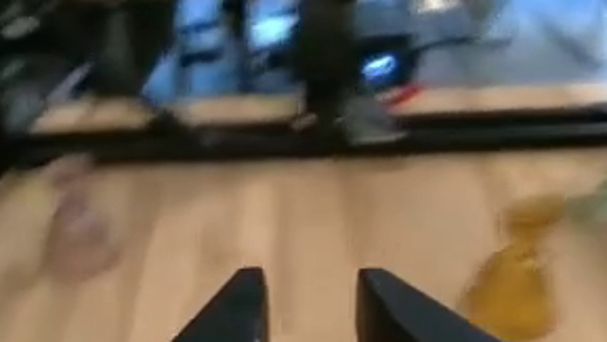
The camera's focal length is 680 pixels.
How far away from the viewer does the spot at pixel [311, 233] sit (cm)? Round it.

63 centimeters

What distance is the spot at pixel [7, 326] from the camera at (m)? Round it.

0.52 meters

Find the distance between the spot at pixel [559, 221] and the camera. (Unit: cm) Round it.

64 centimeters

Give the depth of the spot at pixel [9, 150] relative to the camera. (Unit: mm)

736 millimeters

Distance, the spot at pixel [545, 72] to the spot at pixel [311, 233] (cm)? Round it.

293 centimeters

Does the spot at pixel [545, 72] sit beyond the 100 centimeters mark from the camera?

yes

